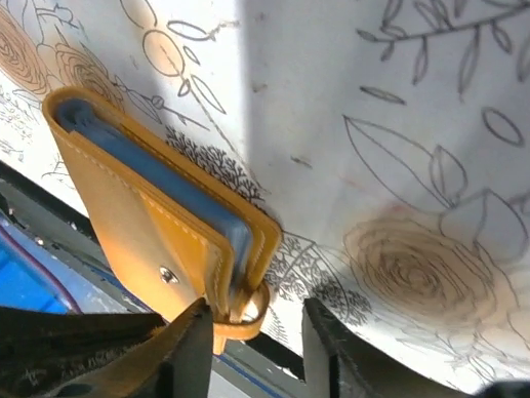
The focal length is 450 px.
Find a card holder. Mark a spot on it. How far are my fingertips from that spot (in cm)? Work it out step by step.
Where the fingertips would meet: pixel (257, 306), depth ≈ 14.9 cm
Card holder: pixel (172, 253), depth ≈ 13.9 cm
Forward = object depth − fingertip depth = 13.9 − 14.9 = -1.0 cm
Right of the fingertips ≈ -2.6 cm
Down from the fingertips ≈ -1.8 cm
Distance = √(forward² + right² + down²) = √((-1.0)² + (-2.6)² + (-1.8)²) = 3.3 cm
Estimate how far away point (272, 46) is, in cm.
7.8
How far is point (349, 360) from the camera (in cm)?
9.2
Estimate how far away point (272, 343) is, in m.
0.227
